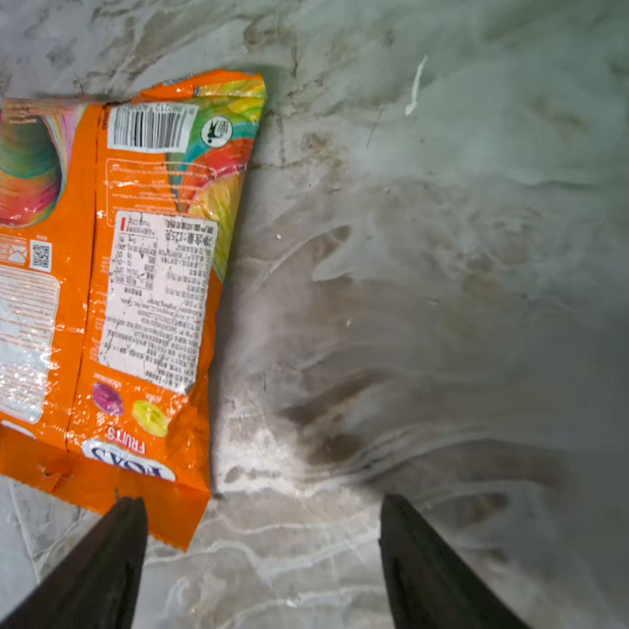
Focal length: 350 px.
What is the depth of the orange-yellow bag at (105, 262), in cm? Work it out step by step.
Actual span ≈ 15.6 cm
Opposite edges: (72, 502), (128, 103)
Span in the image = √((128 − 72)² + (502 − 103)²) = 403 px
Distance = focal length × actual span / span in the image = 350 × 15.6 / 403 = 13.5 cm
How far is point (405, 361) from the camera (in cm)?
12.0
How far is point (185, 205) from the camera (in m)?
0.13
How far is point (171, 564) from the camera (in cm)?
15.8
